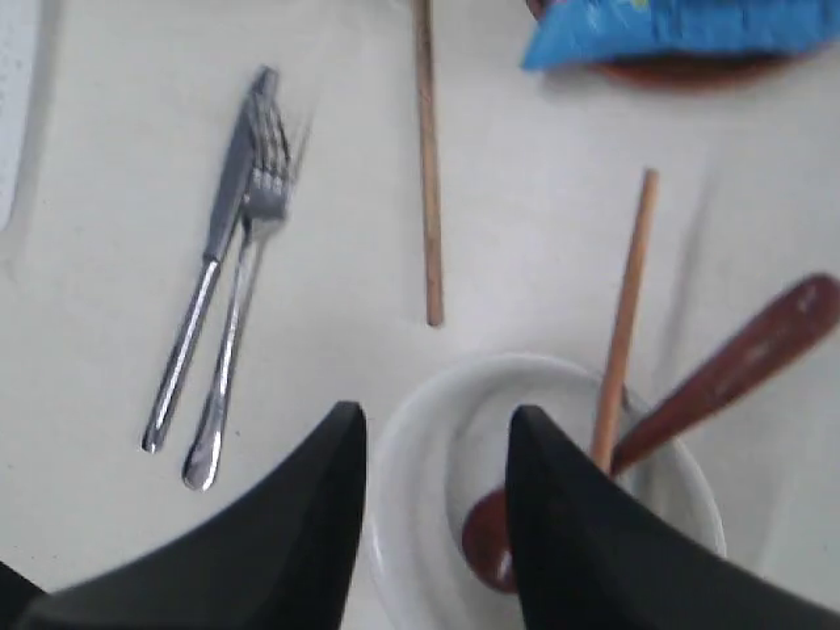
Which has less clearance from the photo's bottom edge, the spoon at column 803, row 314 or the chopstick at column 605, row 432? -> the chopstick
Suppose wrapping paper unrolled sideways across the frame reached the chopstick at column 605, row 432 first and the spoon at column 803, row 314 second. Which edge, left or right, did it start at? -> left
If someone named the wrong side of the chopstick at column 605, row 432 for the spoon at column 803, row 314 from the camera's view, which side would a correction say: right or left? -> right
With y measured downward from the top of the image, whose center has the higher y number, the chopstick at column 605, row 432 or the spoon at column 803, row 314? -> the chopstick
